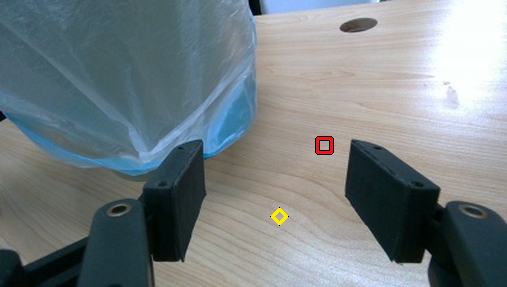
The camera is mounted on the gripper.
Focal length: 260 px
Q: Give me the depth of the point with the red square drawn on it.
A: 0.212m
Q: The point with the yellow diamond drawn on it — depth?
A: 0.175m
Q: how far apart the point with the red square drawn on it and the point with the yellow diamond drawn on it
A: 0.073m
